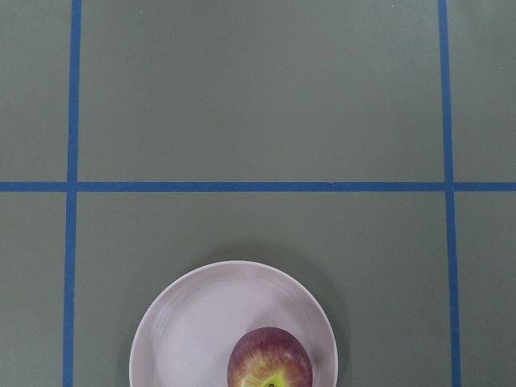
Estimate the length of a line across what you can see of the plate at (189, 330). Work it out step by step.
True size ≈ 18.3 cm
Edges: (139, 323), (329, 323)
Size in the image = 329 - 139 = 190 px
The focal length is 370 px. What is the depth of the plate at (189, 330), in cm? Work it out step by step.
Depth = focal length * true size / size in the image = 370 * 18.3 / 190 = 35.6 cm
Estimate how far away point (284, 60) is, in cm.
40.7
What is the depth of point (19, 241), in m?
0.38
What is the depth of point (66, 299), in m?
0.38
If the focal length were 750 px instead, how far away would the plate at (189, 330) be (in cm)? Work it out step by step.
Depth = focal length * true size / size in the image = 750 * 18.3 / 190 = 72.2 cm
